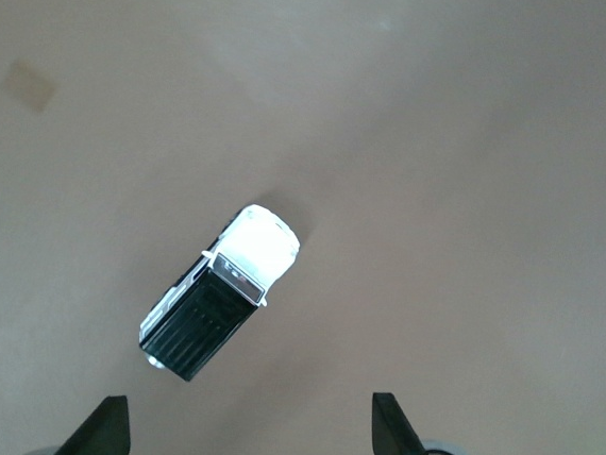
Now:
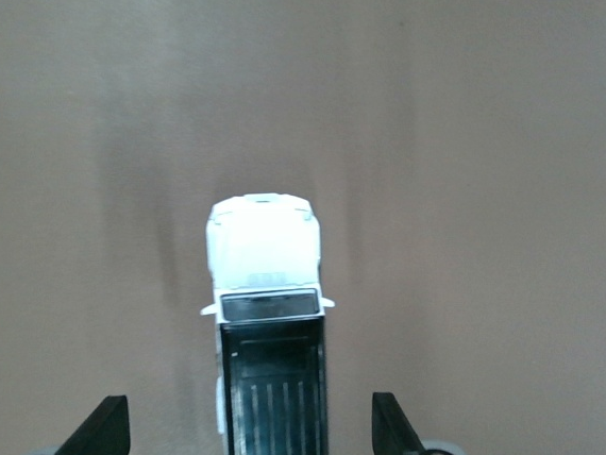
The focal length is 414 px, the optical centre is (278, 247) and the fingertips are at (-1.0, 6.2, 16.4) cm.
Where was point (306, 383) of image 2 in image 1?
[221, 329]
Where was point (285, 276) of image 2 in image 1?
[256, 271]
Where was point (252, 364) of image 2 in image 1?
[205, 298]
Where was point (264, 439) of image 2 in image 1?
[176, 337]
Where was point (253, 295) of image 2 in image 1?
[234, 266]
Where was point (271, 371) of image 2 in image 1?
[210, 310]
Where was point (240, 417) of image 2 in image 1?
[176, 317]
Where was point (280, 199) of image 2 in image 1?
[287, 232]
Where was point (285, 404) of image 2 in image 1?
[202, 330]
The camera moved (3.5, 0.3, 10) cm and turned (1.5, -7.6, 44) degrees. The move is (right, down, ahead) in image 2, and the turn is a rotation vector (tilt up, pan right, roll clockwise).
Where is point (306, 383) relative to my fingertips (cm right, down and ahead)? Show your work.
Same point in image 1: (221, 329)
Lens distortion: small
Without the rotation = (221, 329) rotated by (-1.5, 7.6, -44) degrees = (348, 336)
Disparity in y = 336 - 383 = -47 px
Pixels from centre = 336 - 247 = 89 px
Depth = (focal length * move down - pixels from centre * move ahead) / disparity = (414 * 0.3 - 89 * 10) / (-47) = (124.2 - 890) / (-47) = -765.8 / (-47) = 16.3 cm
Right of the camera = (x - centre x) * depth / focal length = (306 - 278) * 16.3 / 414 = 1.1 cm
Down from the camera = (y - centre y) * depth / focal length = (383 - 247) * 16.3 / 414 = 5.4 cm
Offset = (right, down, depth) - fingertips = (1.1, 5.4, 16.3) - (-1.0, 6.2, 16.4) = (2.1, -0.8, -0.1) cm
Would the fingertips close on that exact spot? maybe
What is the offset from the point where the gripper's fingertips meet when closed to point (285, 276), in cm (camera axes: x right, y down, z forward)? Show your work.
Same point in image 1: (256, 271)
Lens distortion: small
Without the rotation = (256, 271) rotated by (-1.5, 7.6, -44) degrees = (333, 269)
Disparity in x = 333 - 285 = 48 px
Pixels from centre = 333 - 278 = 55 px
Depth = (focal length * move right - pixels from centre * move ahead) / disparity = (414 * 3.5 - 55 * 10) / 48 = (1449 - 550) / 48 = 899 / 48 = 18.7 cm
Right of the camera = (x - centre x) * depth / focal length = (285 - 278) * 18.7 / 414 = 0.3 cm
Down from the camera = (y - centre y) * depth / focal length = (276 - 247) * 18.7 / 414 = 1.3 cm
Offset = (right, down, depth) - fingertips = (0.3, 1.3, 18.7) - (-1.0, 6.2, 16.4) = (1.3, -4.9, 2.3) cm
Would the fingertips close on that exact spot? no
